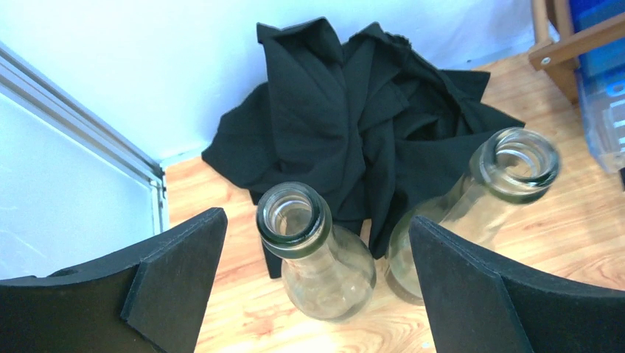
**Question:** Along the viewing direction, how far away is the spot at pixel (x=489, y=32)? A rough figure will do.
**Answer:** Around 0.48m.

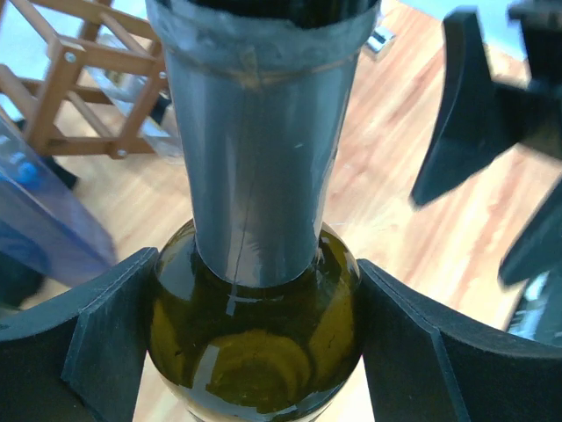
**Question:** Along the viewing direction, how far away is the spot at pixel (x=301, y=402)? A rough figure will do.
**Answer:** Around 0.10m.

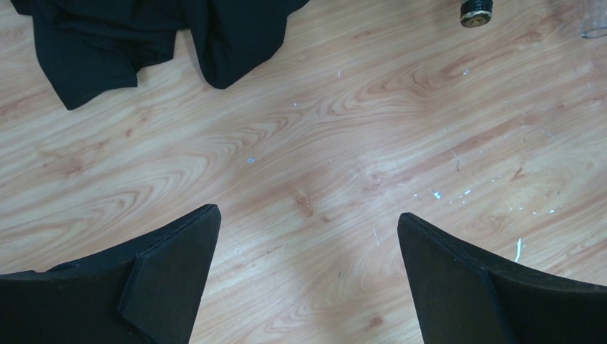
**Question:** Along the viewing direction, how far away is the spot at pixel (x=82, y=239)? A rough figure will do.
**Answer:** Around 0.33m.

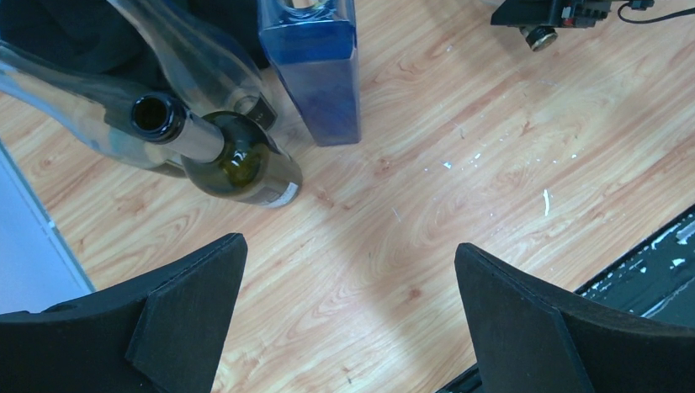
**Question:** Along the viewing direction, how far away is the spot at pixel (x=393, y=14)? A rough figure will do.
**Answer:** Around 0.50m.

